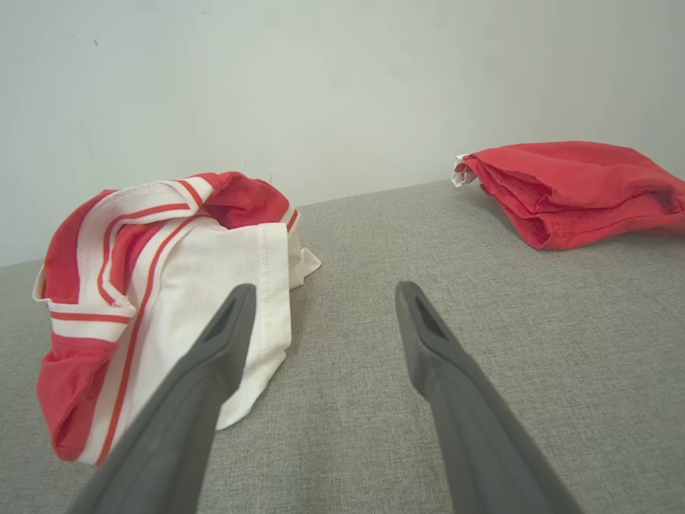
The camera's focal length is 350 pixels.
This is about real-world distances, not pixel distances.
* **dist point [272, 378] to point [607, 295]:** 213 millimeters
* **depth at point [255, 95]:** 537 millimeters
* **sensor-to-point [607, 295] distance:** 213 millimeters
